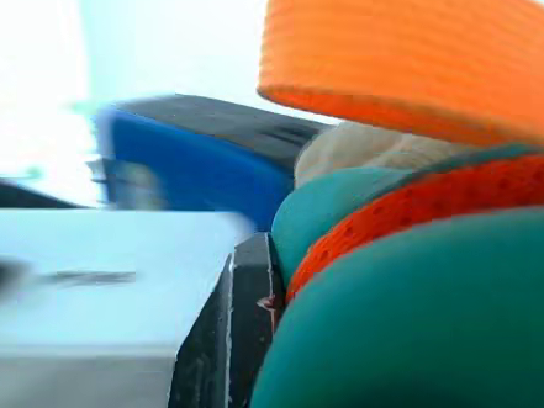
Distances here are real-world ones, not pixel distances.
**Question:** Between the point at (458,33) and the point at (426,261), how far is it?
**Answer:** The distance is about 3.9 centimetres.

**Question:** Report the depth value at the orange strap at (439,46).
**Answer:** Maybe 7.4 centimetres.

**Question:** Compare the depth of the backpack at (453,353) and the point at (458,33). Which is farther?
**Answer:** Farther: the point at (458,33)

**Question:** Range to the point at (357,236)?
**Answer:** 6.6 centimetres.

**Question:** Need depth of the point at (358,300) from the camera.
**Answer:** Close to 5.6 centimetres.

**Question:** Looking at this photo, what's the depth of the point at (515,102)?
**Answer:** 7.5 centimetres.

